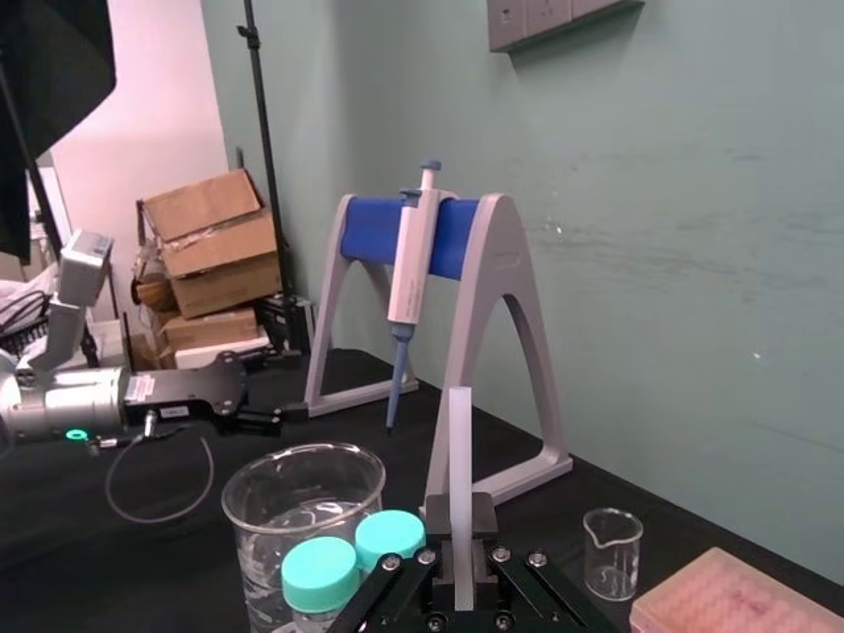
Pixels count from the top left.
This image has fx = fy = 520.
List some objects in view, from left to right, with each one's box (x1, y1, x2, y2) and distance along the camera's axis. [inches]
- black softbox: [0, 0, 116, 258], 42.9 in
- cardboard box: [142, 170, 280, 319], 69.0 in
- cardboard box: [162, 307, 257, 352], 67.8 in
- glass beaker: [222, 443, 385, 633], 13.3 in
- pipette stand: [305, 194, 572, 504], 15.9 in
- white pipette: [386, 161, 444, 434], 17.7 in
- glass beaker: [583, 508, 644, 601], 14.5 in
- pink pipette tip box: [630, 549, 844, 633], 11.5 in

